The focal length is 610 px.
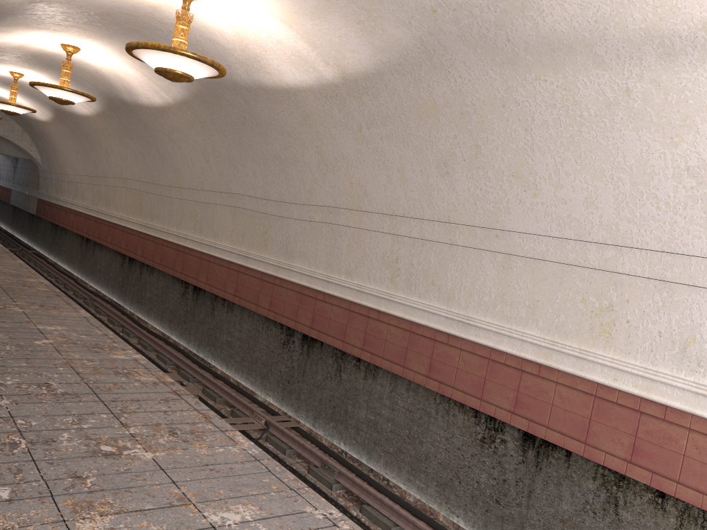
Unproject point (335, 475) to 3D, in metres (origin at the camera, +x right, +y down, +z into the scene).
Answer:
(-0.20, 2.41, 7.04)

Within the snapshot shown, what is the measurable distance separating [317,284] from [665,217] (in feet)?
16.4

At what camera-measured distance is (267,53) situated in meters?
7.30

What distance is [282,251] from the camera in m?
9.65

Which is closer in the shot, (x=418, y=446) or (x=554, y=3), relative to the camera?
(x=554, y=3)

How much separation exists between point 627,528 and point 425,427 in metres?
2.42

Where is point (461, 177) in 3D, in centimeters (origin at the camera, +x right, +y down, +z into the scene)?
(112, -92, 640)

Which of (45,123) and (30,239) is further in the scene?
(30,239)

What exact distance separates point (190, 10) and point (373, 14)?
8.27ft

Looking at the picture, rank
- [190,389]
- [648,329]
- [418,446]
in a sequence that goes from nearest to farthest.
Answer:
[648,329] → [418,446] → [190,389]

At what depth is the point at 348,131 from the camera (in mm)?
7481

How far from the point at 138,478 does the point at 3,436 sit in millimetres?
1087

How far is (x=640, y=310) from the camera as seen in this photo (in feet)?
16.9

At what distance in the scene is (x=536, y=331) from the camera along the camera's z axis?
5.96 metres

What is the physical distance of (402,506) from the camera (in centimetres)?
679

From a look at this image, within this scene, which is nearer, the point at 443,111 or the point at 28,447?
the point at 28,447

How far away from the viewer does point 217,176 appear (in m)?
11.1

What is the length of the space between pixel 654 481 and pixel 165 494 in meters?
3.79

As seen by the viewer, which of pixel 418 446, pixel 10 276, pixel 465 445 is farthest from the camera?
pixel 10 276

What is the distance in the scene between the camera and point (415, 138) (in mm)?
6651

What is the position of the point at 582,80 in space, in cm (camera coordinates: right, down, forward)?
(177, -143, 475)

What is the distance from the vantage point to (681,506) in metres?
4.88

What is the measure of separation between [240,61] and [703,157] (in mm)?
5569
